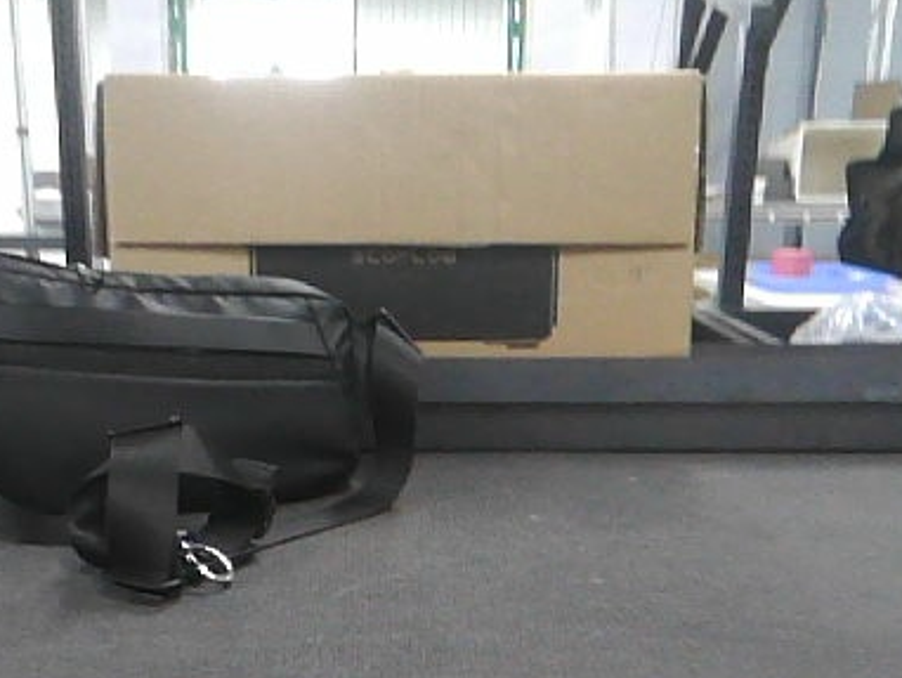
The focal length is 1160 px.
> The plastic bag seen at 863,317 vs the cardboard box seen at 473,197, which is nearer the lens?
cardboard box
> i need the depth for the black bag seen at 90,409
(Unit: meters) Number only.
0.740
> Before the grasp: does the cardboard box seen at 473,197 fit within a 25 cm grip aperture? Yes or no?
Yes
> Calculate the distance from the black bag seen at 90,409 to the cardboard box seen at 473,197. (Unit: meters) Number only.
0.335
